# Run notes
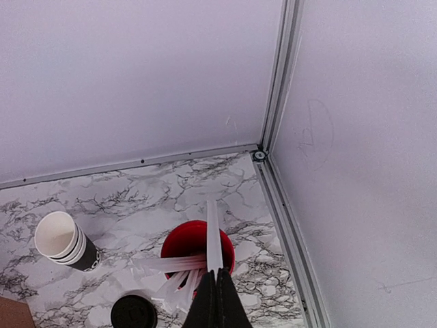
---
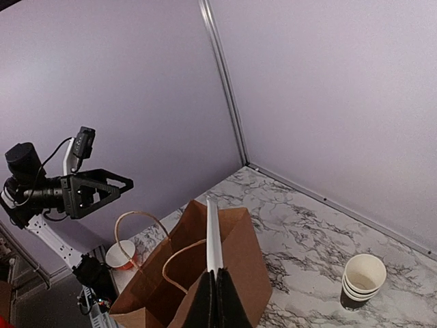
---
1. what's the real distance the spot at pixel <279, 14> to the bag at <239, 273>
25.6 inches
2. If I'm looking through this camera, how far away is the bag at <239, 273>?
14.0 inches
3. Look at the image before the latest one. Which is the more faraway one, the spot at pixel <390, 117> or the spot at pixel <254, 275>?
the spot at pixel <254, 275>
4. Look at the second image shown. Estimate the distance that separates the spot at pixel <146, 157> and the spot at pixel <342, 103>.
26.6 inches
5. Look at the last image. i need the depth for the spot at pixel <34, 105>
22.6 inches
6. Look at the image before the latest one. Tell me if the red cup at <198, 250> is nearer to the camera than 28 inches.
yes
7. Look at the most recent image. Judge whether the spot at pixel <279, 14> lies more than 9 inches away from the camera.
yes
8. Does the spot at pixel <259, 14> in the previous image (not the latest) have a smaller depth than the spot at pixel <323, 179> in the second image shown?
yes
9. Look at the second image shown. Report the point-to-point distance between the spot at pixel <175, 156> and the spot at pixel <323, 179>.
21.9 inches
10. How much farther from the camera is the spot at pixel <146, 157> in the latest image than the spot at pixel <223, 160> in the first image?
9.3 inches
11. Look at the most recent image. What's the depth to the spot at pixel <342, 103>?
21.5 inches
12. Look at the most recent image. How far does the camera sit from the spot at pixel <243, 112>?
37.7 inches
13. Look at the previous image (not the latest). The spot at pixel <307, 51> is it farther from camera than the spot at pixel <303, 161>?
no
